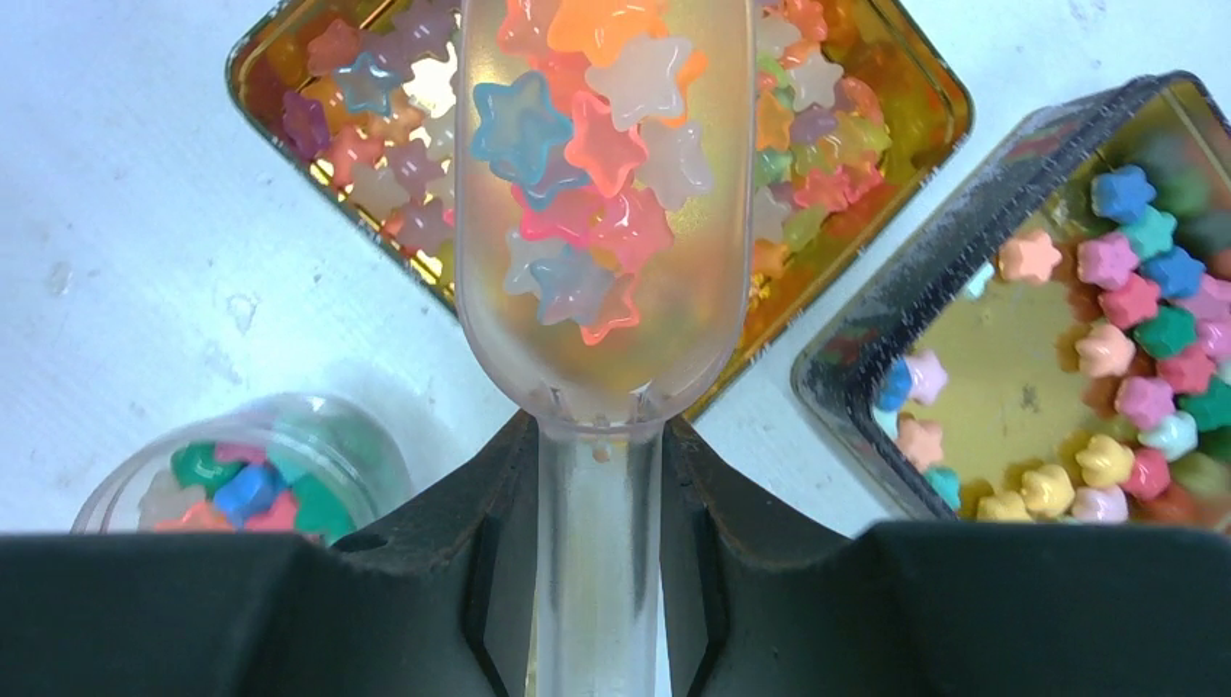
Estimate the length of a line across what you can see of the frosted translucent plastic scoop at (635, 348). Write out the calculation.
Physical size ≈ 5.0 cm
Edges: (473, 348), (732, 348)
Apparent size = 732 - 473 = 259 px
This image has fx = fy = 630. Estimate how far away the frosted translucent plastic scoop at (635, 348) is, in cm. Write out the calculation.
Depth = focal length * physical size / apparent size = 630 * 5.0 / 259 = 12.2 cm
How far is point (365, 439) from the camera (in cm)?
22.6
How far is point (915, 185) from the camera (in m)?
0.209
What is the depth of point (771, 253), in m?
0.240
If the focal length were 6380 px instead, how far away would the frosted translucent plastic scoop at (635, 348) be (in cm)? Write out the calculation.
Depth = focal length * physical size / apparent size = 6380 * 5.0 / 259 = 123.2 cm
